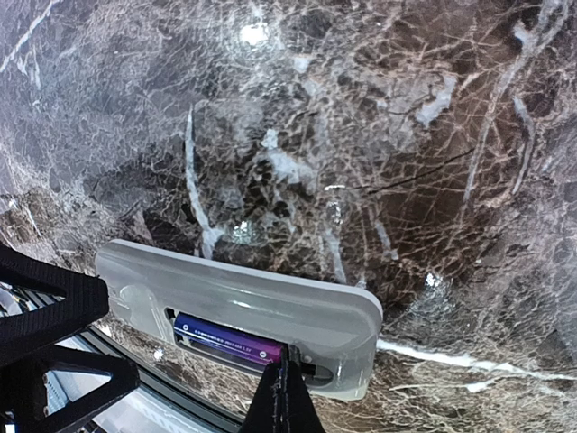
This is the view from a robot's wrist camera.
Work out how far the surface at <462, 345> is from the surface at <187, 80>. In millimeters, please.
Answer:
about 133 mm
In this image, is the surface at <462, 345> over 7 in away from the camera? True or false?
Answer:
false
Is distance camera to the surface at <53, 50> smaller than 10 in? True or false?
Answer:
true
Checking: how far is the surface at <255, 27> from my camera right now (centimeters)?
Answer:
about 7.8 cm
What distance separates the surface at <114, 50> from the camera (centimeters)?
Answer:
about 10.1 cm
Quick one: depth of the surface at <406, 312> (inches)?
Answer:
about 3.7 in
